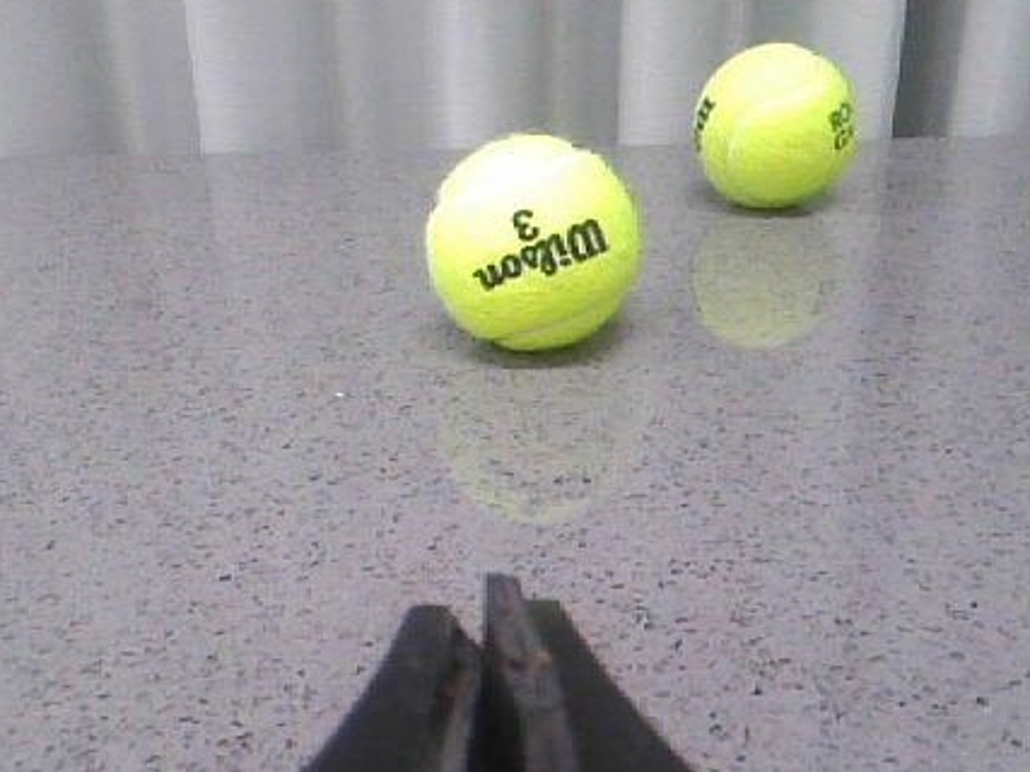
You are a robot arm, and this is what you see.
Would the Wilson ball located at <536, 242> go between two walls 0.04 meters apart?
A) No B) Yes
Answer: A
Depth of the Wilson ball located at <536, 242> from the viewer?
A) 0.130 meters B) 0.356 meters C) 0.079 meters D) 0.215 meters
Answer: B
